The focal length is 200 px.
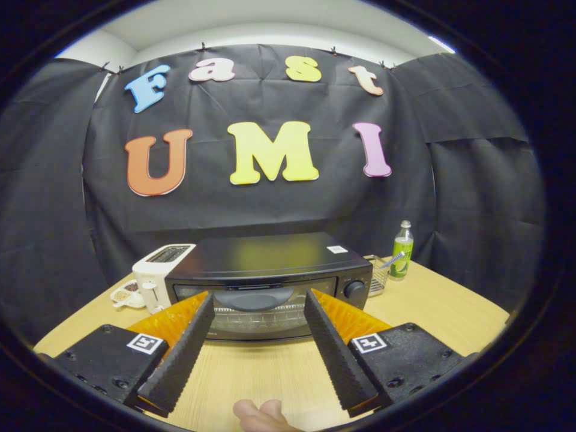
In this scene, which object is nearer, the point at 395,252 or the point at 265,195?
the point at 395,252

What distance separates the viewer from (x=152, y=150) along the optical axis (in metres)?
0.626

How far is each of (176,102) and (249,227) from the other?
29.66 inches

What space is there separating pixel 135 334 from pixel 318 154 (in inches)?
32.63

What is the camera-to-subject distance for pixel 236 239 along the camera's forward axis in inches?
17.00

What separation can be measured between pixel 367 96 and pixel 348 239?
936 mm

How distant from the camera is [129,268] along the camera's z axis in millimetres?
598

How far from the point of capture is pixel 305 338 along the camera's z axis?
296 millimetres

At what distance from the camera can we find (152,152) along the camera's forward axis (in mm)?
625

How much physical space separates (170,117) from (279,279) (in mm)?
878

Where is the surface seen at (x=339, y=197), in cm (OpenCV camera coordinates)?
(20.4, -8.6, 75.8)

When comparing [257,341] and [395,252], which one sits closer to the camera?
[257,341]

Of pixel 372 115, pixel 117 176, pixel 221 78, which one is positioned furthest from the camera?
pixel 372 115

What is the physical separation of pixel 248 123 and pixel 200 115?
215 millimetres

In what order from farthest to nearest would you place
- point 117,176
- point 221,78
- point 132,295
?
point 221,78 → point 117,176 → point 132,295

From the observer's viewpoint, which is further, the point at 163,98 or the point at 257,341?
the point at 163,98

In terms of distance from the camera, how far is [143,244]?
60.4cm

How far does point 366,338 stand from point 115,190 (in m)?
0.916

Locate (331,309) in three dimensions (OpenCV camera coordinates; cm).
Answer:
(3.0, 6.8, 11.2)

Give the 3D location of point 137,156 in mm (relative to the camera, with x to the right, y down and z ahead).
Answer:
(-612, -297, 604)

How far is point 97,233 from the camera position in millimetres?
547

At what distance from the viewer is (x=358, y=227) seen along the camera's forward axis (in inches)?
31.20

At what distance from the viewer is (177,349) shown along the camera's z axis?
2.32 inches
